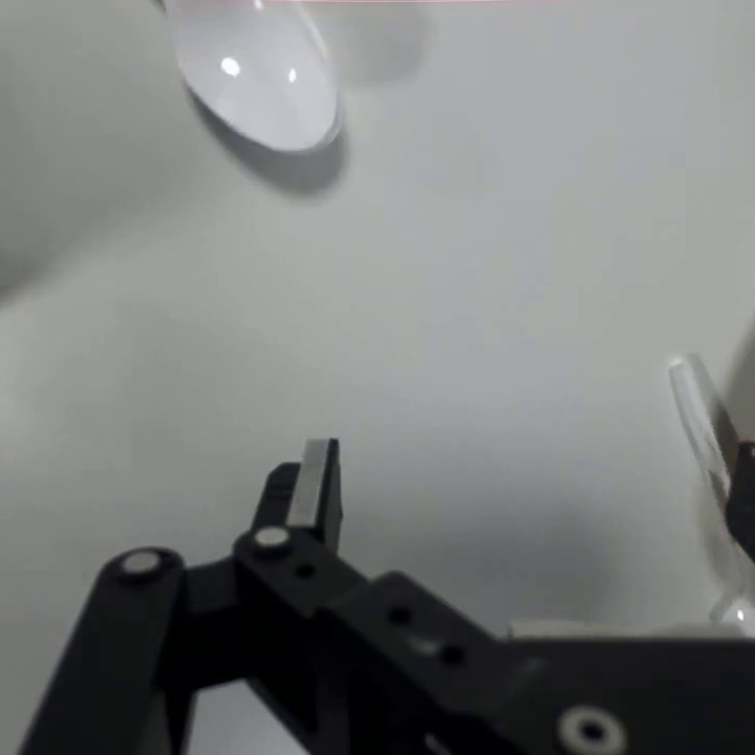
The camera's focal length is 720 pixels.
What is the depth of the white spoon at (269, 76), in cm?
19.8
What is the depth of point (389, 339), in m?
0.252
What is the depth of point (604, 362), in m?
0.252
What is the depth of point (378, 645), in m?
0.084
